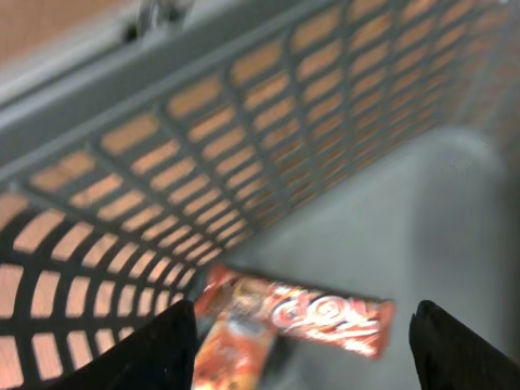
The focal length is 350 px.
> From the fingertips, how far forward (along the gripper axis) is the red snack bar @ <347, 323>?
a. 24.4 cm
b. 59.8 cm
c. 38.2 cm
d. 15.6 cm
d
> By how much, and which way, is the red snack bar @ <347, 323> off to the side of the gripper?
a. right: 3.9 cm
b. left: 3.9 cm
a
